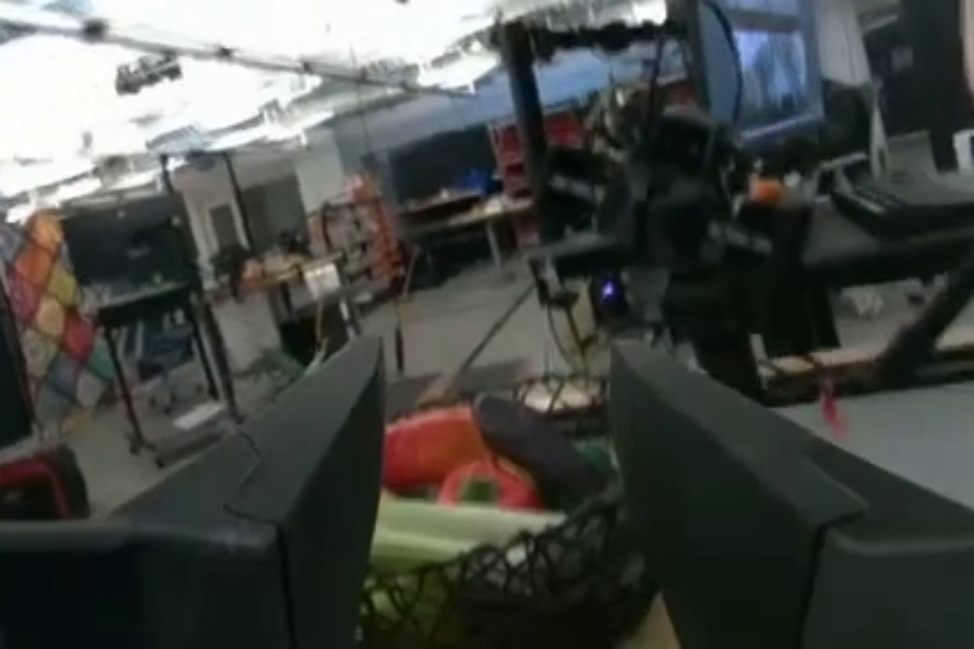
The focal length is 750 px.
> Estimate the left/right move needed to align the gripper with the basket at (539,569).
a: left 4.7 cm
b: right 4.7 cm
b
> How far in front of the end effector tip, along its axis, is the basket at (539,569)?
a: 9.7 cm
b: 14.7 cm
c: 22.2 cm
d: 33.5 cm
c
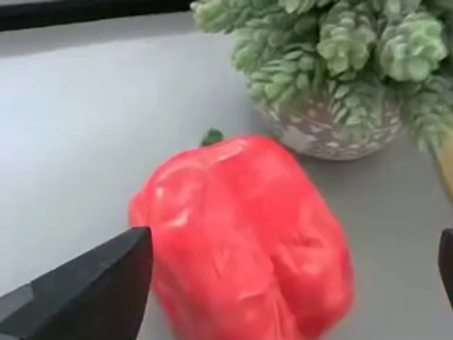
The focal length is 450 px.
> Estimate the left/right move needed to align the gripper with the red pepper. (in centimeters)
left 1.5 cm
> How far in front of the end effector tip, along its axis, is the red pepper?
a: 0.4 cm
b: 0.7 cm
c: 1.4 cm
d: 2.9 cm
d
